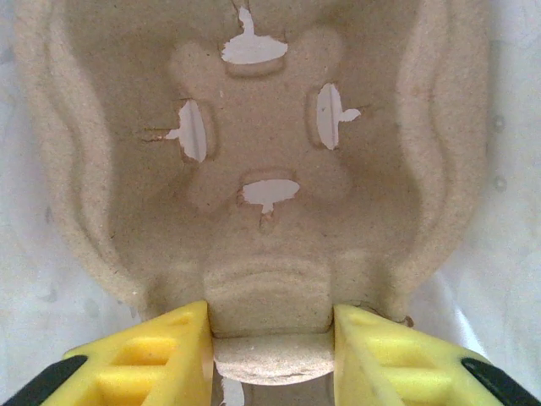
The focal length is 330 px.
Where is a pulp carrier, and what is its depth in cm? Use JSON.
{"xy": [262, 127], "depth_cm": 11.7}
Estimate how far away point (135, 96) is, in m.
0.10
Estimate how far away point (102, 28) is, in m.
0.08
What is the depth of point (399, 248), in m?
0.09
